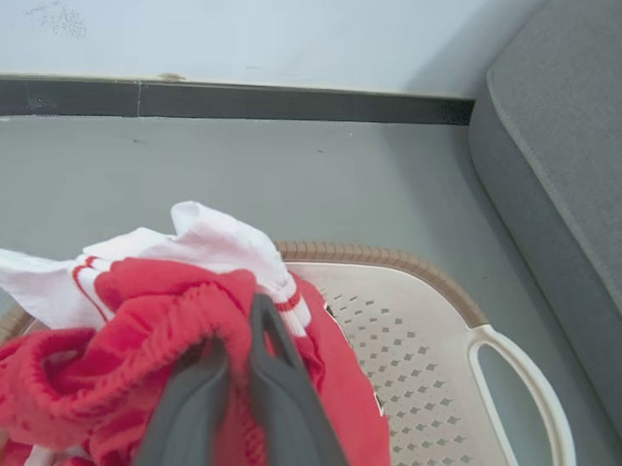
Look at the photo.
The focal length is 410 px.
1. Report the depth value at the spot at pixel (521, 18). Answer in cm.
It's 50.8 centimeters away.
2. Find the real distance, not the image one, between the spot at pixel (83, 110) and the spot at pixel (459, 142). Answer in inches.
~19.8 inches
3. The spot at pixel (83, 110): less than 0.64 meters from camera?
yep
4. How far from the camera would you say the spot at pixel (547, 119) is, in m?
That's 0.442 meters.
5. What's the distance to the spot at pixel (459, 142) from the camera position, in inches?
Roughly 25.0 inches from the viewpoint.
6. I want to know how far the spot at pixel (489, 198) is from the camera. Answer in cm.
The depth is 59.7 centimeters.
